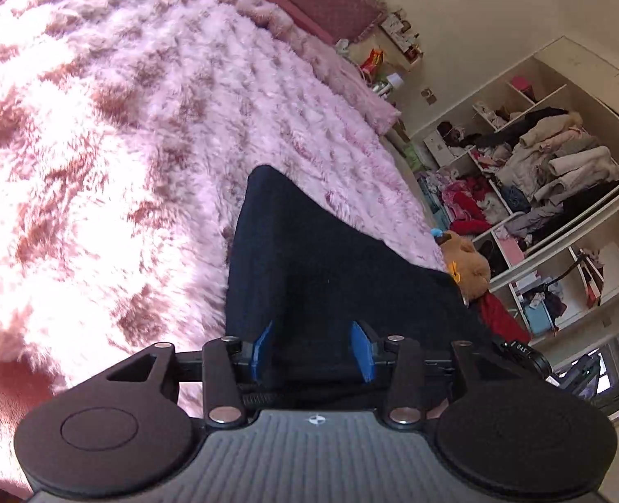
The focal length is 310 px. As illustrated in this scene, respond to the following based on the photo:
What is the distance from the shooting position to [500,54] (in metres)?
1.918

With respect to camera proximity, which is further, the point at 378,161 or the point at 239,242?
the point at 378,161

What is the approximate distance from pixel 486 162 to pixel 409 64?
96.9 cm

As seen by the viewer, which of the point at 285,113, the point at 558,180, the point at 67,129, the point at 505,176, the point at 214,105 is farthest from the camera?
the point at 505,176

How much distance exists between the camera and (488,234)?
185.4cm

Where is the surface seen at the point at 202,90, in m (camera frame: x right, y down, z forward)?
(-0.123, -0.185, 0.303)

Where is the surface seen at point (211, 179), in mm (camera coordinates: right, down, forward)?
(-85, -62, 251)

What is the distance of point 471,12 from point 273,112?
2532 millimetres

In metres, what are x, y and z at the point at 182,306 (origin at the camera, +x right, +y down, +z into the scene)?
(-0.078, 0.034, 0.174)

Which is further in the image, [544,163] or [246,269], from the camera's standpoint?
[544,163]

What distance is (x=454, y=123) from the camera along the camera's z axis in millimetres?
2500

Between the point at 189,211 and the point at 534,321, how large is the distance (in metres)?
2.266

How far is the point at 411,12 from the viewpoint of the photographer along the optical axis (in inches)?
67.38

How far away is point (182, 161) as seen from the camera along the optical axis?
234mm

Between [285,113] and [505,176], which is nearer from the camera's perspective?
[285,113]

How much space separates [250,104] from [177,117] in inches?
5.50

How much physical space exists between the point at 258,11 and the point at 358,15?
1.333 meters

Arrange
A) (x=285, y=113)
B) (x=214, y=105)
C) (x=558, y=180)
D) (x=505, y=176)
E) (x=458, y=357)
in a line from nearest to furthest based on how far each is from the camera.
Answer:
1. (x=458, y=357)
2. (x=214, y=105)
3. (x=285, y=113)
4. (x=558, y=180)
5. (x=505, y=176)

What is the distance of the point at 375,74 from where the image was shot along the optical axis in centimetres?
176.1

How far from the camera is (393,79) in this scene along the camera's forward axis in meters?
1.501

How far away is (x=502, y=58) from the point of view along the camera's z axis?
76.78 inches

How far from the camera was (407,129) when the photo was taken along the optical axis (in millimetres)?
2598

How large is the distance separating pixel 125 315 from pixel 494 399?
0.171 m
